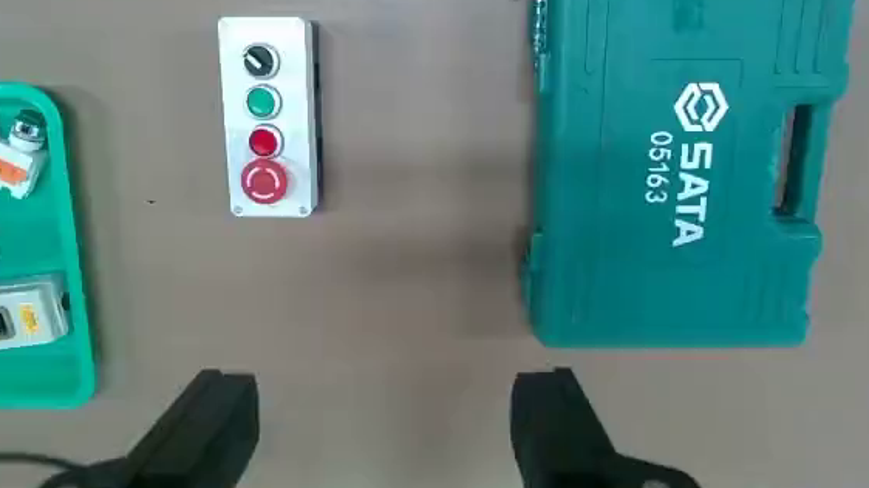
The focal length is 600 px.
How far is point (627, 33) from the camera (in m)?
0.481
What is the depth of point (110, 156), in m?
0.581
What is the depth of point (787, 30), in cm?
47.8
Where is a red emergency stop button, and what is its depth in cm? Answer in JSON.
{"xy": [265, 178], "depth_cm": 49.7}
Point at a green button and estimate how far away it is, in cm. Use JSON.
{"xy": [262, 101], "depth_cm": 49.2}
